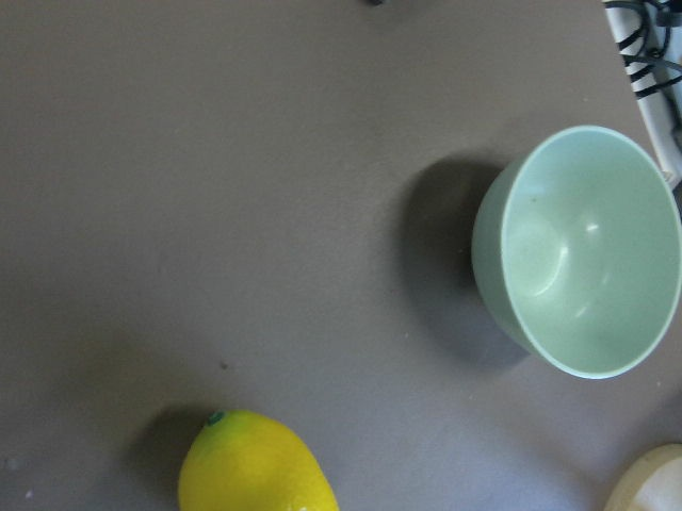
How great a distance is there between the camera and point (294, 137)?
0.841 ft

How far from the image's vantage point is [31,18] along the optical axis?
0.211 meters

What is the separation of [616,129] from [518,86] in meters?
0.091

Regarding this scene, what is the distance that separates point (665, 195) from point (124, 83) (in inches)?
11.71

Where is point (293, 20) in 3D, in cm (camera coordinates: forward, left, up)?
(25.8, 2.6, 12.2)

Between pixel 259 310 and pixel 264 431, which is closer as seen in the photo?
pixel 264 431

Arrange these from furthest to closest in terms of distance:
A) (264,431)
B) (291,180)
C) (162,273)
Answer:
1. (291,180)
2. (162,273)
3. (264,431)

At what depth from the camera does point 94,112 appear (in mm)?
220

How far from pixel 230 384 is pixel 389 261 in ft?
0.351

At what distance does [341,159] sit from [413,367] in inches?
4.89

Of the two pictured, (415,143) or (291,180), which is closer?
(291,180)

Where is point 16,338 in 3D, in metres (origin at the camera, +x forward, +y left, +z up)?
(0.206, 0.137, -0.035)

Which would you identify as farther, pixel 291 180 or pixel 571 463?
pixel 571 463

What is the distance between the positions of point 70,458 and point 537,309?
0.854 ft

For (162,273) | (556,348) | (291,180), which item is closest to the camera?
(162,273)

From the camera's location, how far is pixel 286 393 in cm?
25.1

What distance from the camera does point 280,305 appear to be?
0.251m

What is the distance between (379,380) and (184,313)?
0.111 m

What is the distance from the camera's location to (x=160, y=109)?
9.08 inches

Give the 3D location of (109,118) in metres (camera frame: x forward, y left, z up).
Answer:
(0.222, 0.105, 0.061)

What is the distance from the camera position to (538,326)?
293 mm

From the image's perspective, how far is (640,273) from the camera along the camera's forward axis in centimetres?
30.1

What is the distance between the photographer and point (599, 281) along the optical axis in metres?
0.311
